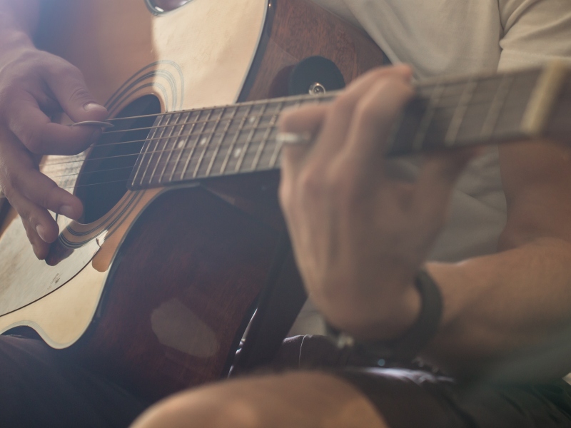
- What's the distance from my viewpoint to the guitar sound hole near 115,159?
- 479 mm
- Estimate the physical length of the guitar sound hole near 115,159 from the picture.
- 100 mm
